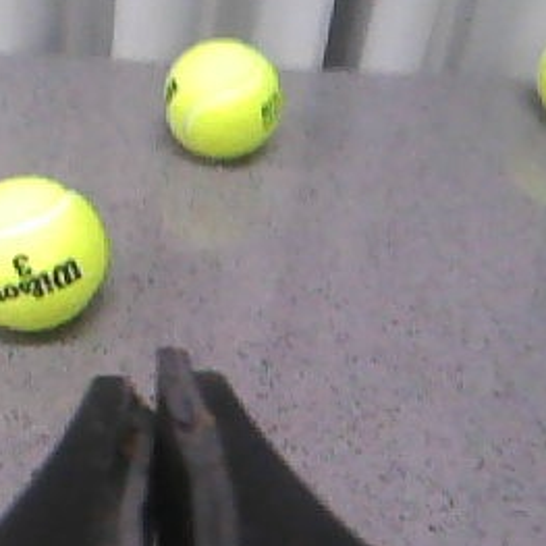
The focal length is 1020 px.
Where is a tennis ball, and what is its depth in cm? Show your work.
Position in the image: (32, 254)
Edge pixels: (30, 177), (30, 331)
Size in the image = 331 − 177 = 154 px
Actual size ≈ 6.5 cm
Depth = focal length × actual size / size in the image = 1020 × 6.5 / 154 = 43.1 cm
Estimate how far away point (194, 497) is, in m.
0.09
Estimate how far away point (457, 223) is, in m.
0.55
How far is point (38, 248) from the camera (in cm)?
41.6
